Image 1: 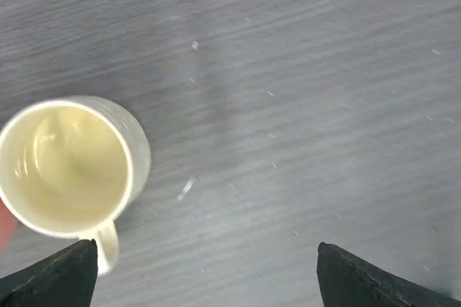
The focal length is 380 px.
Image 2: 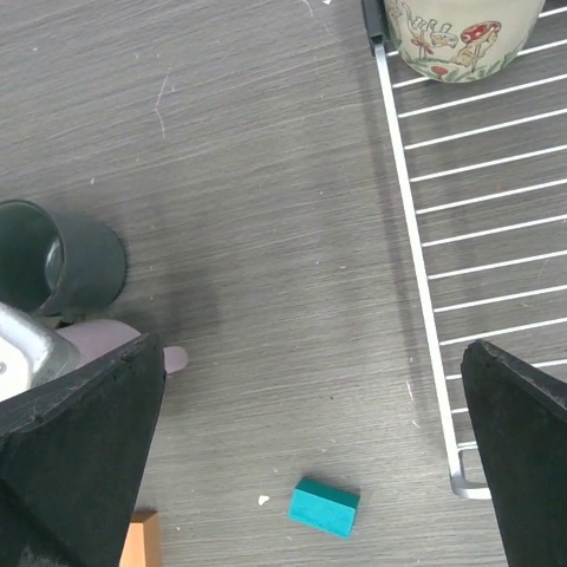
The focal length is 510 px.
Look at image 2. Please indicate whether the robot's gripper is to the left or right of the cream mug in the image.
left
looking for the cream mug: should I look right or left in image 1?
left
